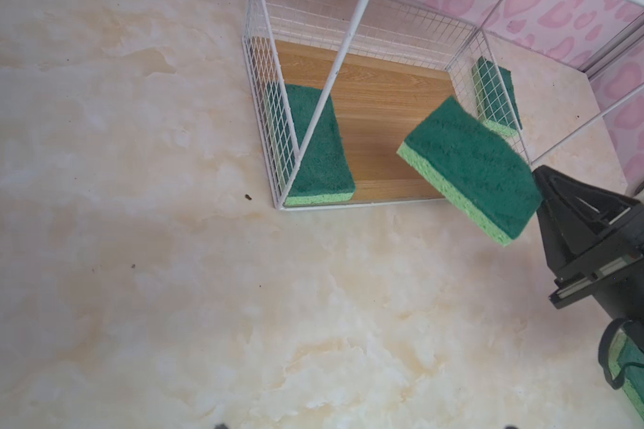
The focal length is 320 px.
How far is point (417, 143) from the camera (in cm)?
23.6
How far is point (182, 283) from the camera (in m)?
0.263
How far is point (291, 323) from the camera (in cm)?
29.2
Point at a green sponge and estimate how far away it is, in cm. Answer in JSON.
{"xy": [459, 154], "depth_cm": 25.4}
